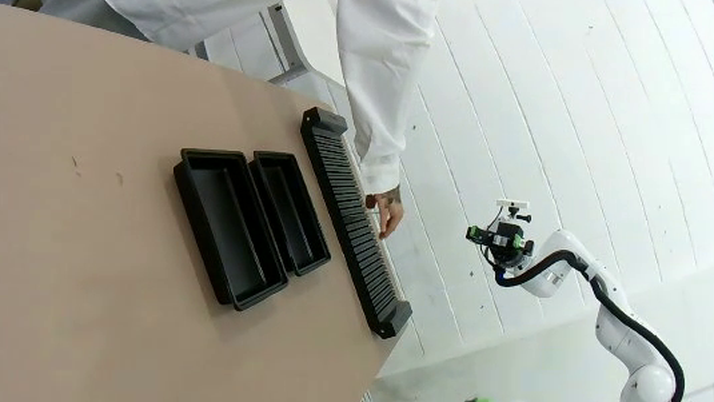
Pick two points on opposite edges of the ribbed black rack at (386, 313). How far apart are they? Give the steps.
Physical size ~ 47.1 cm
Opposite edges: (316, 108), (395, 334)
Size in pixels = sqrt((395 - 316)**2 + (334 - 108)**2) = 239 px
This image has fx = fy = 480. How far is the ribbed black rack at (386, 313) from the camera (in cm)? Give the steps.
Distance from the camera = focal length * physical size / size in pixels = 480 * 47.1 / 239 = 94.6 cm
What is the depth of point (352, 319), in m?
0.870
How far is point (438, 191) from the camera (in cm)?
203.3
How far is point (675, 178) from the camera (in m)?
1.709
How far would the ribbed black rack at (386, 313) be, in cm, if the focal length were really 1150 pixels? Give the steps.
Distance from the camera = focal length * physical size / size in pixels = 1150 * 47.1 / 239 = 226.6 cm
